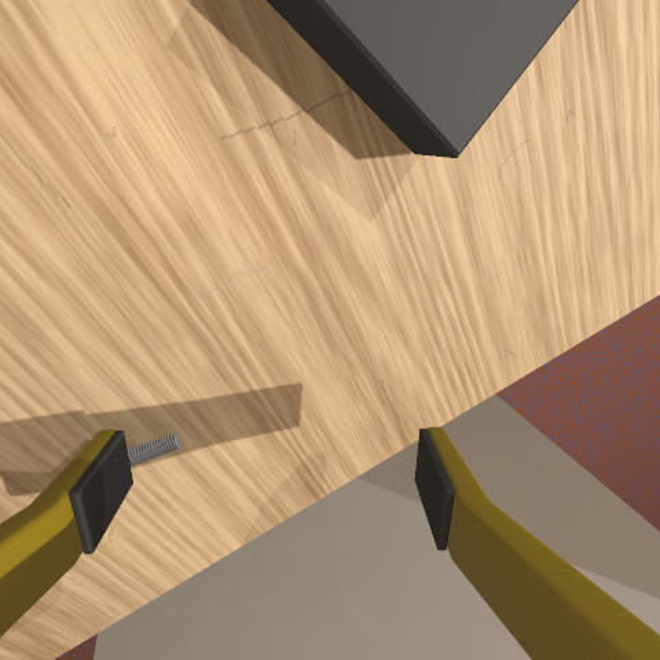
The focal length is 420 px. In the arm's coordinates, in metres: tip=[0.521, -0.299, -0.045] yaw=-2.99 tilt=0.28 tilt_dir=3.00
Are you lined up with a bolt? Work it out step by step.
Bolt: at (153, 448)
Spot straight below the gripper: (258, 402)
Error right in the image: about -0.030 m
Error up in the image: about -0.006 m
Image right, in the arm's axes = (cos(yaw), sin(yaw)) = (cos(-2.99), sin(-2.99)) = (-0.989, -0.151)
Image up, in the arm's axes = (-sin(yaw), cos(yaw)) = (0.151, -0.989)
Move = error right * image right + error up * image up = -0.030 * (-0.989, -0.151) + (-0.006) * (0.151, -0.989) = (0.029, 0.010) m
Target = tip + move = (0.521, -0.299) + (0.029, 0.010) = (0.550, -0.289) m
Length of the move = sqrt(0.029^2 + 0.010^2) = 0.031 m
Lined up (within 0.02 m)? 0.031 >= 0.02, so no
